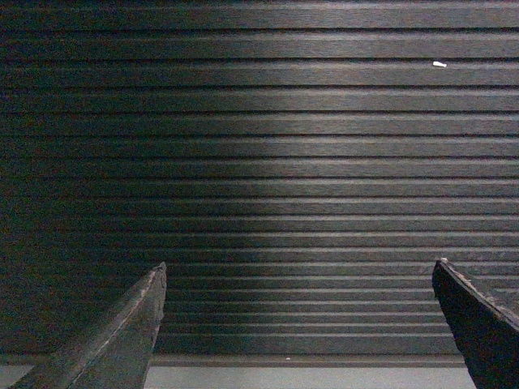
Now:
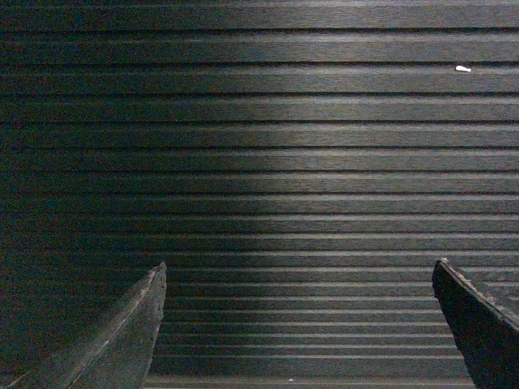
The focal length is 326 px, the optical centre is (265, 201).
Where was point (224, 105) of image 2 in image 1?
[224, 98]
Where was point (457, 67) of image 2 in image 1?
[434, 63]
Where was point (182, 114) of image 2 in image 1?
[186, 107]
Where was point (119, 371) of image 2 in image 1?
on the gripper
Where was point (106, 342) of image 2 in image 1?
on the gripper
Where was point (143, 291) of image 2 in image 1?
on the gripper
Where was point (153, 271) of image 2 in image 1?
on the gripper
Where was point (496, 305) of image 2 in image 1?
on the gripper
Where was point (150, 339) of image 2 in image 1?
on the gripper
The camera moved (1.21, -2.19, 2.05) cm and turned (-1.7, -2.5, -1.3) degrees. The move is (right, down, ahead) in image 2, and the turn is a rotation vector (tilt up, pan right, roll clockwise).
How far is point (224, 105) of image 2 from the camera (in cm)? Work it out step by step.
Same point in image 1: (224, 98)
Lens distortion: small
With the camera's turn undone = (224, 98) rotated by (1.7, 2.5, 1.3) degrees = (241, 87)
Disparity in y = 87 - 105 = -18 px
Pixels from centre = 87 - 201 = -114 px
Depth = (focal length · move down - pixels from centre · move ahead) / disparity = (326 · (-2.19) - (-114) · 2.05) / (-18) = (-713.94 - (-233.7)) / (-18) = -480.24 / (-18) = 26.7 cm
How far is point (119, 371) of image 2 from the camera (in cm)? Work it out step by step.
Same point in image 1: it moves with the camera, so can't triangulate
Estimated depth ≈ 7.4 cm
